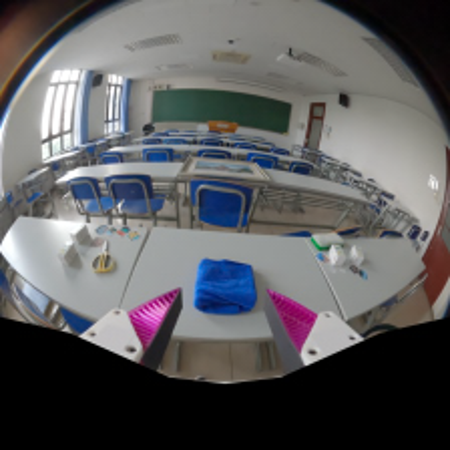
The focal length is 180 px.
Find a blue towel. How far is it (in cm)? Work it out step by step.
Location: (223, 286)
Edges: (195, 284), (253, 290)
Apparent size = sqrt((253 - 195)^2 + (290 - 284)^2) = 58 px
Real size ≈ 14.0 cm
Distance from the camera = focal length * real size / apparent size = 180 * 14.0 / 58 = 43.4 cm
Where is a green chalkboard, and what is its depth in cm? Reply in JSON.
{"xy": [177, 105], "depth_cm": 547.9}
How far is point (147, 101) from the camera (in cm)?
513.6
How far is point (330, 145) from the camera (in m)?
4.665
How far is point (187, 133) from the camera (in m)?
3.698
